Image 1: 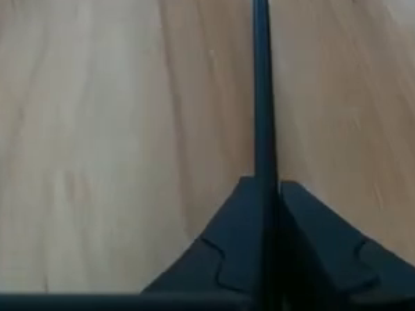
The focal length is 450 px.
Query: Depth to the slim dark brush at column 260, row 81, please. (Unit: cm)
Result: 11.7
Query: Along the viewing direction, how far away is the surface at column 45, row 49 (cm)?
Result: 12.2
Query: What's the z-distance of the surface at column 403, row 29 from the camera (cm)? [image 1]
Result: 12.7
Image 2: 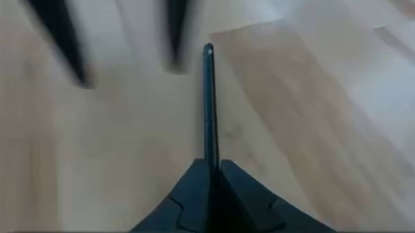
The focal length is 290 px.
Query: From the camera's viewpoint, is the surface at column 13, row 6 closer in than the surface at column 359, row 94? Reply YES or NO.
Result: NO
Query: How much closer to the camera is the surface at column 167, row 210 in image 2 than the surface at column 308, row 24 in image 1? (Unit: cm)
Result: 6.2
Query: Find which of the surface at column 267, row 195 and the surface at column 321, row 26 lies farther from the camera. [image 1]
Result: surface at column 321, row 26
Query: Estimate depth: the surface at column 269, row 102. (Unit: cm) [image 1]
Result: 11.4
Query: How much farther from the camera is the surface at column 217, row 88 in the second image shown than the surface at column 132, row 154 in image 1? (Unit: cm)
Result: 3.0
